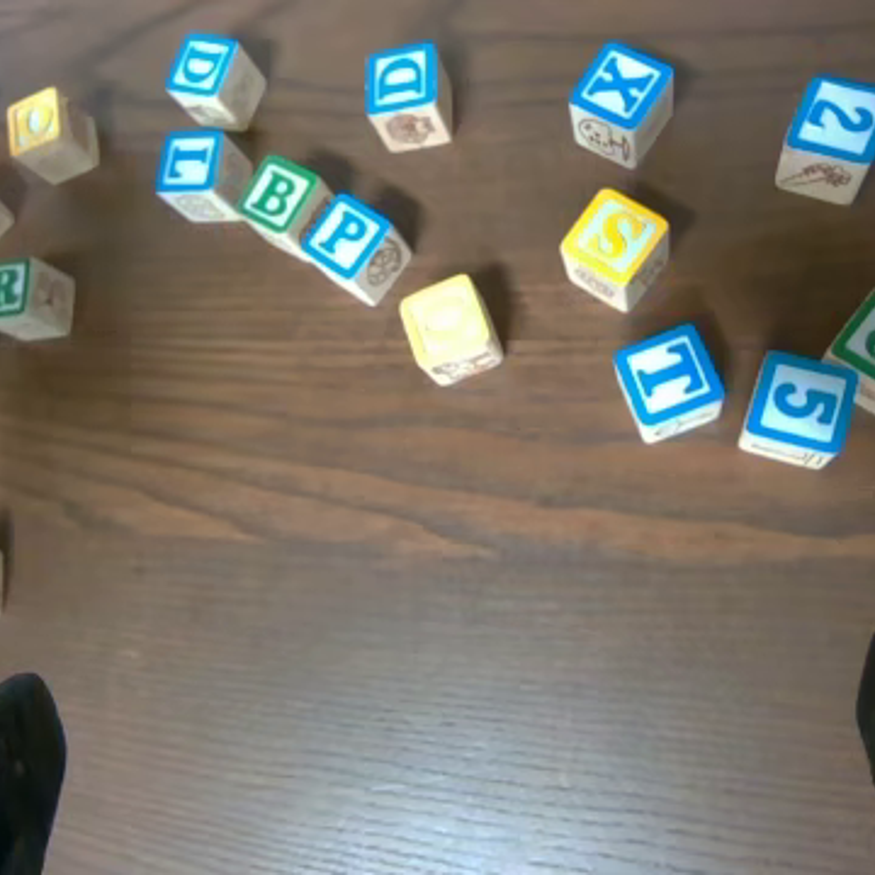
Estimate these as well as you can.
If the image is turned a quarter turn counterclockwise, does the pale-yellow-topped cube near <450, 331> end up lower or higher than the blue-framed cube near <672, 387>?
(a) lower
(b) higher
a
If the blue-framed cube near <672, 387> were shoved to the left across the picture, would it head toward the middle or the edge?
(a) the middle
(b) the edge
a
